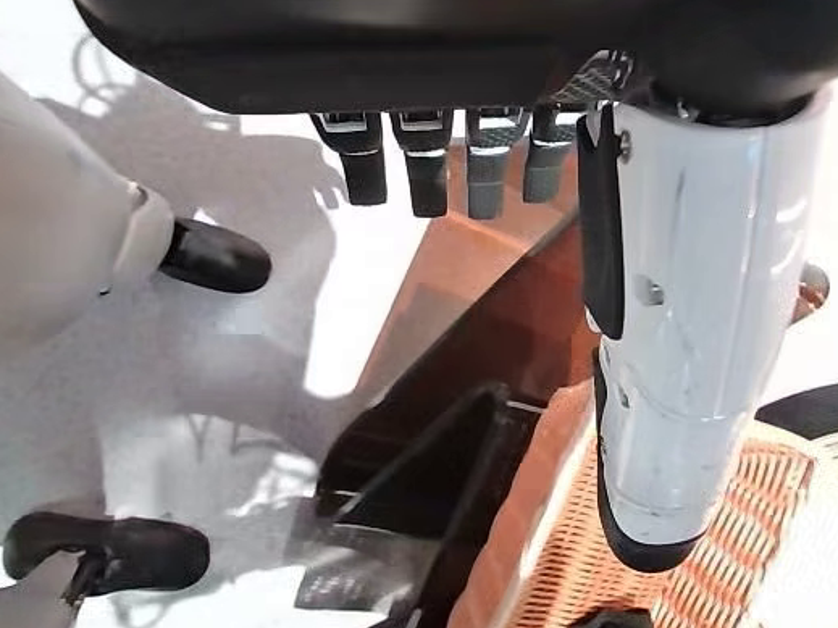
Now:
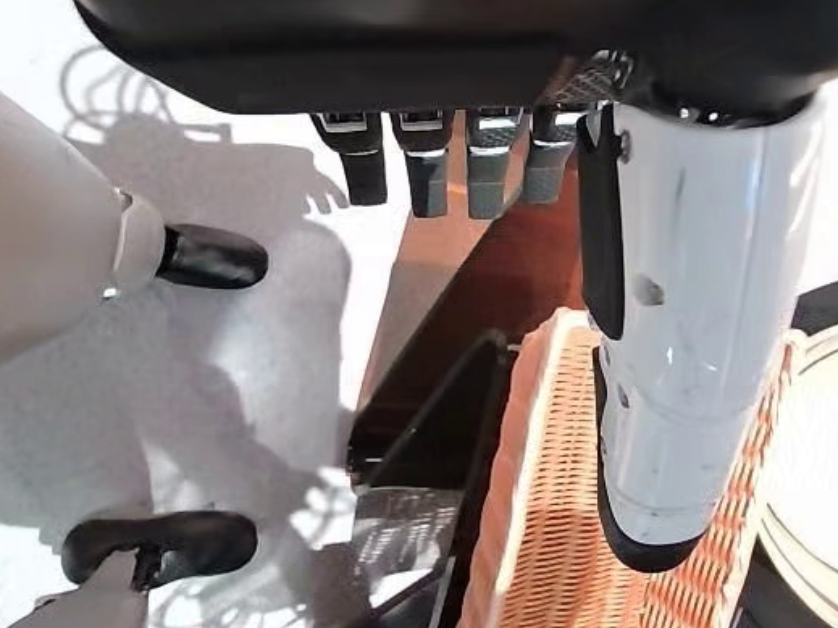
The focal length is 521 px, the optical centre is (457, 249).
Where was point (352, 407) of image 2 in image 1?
[331, 433]
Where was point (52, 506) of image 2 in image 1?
[4, 490]
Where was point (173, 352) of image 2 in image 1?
[158, 349]
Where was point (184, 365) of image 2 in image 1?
[167, 364]
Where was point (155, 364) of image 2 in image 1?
[138, 358]
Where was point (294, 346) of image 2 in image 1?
[283, 360]
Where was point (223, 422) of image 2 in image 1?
[196, 429]
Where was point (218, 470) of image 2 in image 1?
[182, 479]
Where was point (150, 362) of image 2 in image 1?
[133, 355]
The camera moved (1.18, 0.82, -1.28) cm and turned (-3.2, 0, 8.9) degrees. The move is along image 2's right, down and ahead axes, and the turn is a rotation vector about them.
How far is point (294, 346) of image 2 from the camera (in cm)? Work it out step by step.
Same point in image 1: (283, 360)
Lens distortion: small
Without the rotation = (283, 360) rotated by (3.2, 0, -8.9) degrees = (302, 355)
Shift in y = 355 - 346 = 9 px, too small to triangulate
Estimated depth: about 57.9 cm
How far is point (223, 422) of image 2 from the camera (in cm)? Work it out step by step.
Same point in image 1: (196, 429)
Lens distortion: small
Without the rotation = (196, 429) rotated by (3.2, 0, -8.9) degrees = (229, 434)
Shift in y = 434 - 422 = 12 px
Pixels from centre = 434 - 249 = 185 px
Depth = (focal length * move down - pixels from centre * move ahead) / shift = (521 * 0.82 - 185 * (-1.28)) / 12 = (427.22 - (-236.8)) / 12 = 664.02 / 12 = 55.3 cm
